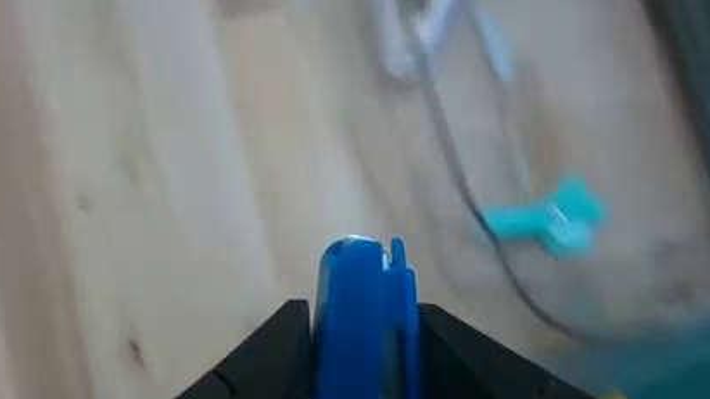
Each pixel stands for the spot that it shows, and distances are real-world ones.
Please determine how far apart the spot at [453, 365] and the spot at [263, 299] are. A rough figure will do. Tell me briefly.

roughly 8 in

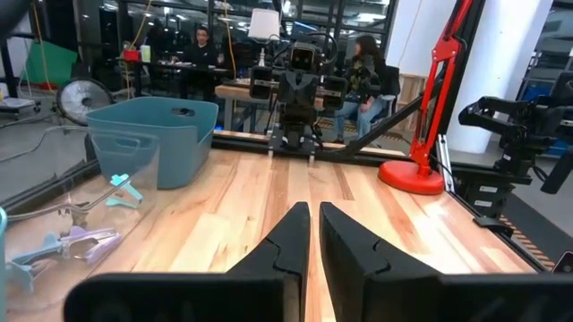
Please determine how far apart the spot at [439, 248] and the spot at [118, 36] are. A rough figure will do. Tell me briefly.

roughly 215 in

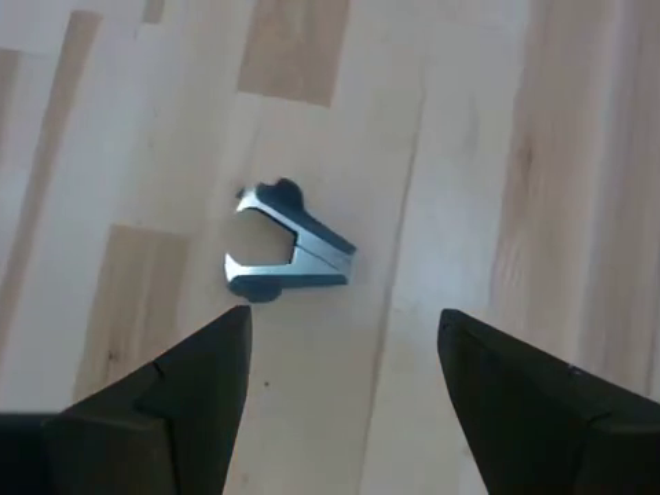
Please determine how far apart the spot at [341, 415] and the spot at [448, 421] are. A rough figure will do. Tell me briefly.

roughly 2 in

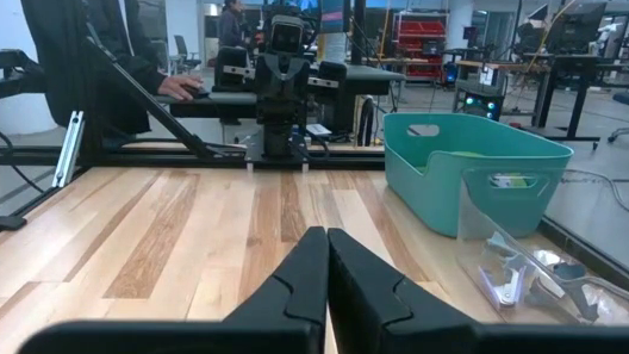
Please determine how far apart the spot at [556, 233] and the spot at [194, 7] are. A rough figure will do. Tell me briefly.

roughly 164 in

